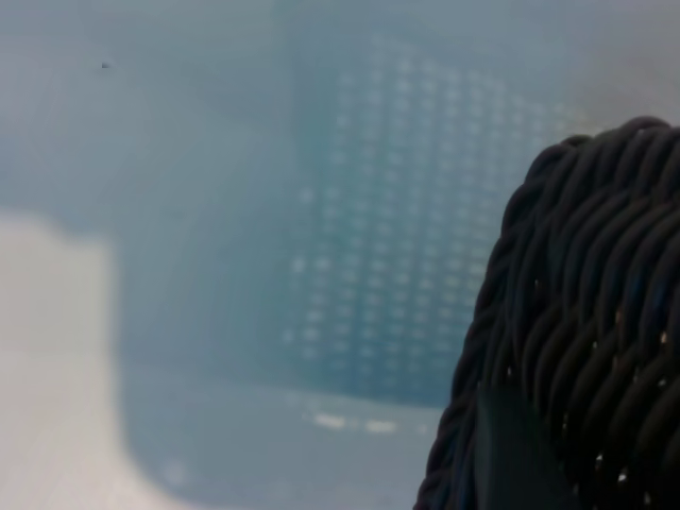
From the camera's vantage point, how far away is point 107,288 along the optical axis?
0.143 metres

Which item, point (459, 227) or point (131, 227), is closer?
point (131, 227)

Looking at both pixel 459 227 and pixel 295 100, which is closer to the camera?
pixel 295 100

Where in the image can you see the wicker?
[595,298]

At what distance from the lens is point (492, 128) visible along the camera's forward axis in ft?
0.628

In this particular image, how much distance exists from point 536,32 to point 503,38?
0.050ft

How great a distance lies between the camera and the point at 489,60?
18.7 cm

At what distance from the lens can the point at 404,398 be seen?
0.191m

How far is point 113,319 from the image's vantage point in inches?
5.70

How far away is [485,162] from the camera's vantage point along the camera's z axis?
192 millimetres

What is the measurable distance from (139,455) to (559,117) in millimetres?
180

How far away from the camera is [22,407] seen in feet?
0.454

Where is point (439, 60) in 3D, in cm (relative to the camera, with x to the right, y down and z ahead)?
(3.0, -5.8, 17.8)

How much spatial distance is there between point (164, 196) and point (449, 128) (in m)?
0.094

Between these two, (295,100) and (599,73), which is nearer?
(295,100)

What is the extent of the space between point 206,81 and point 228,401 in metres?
0.091

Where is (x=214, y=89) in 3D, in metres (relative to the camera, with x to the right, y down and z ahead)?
(-0.036, -0.040, 0.148)

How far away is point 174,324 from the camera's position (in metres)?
0.152
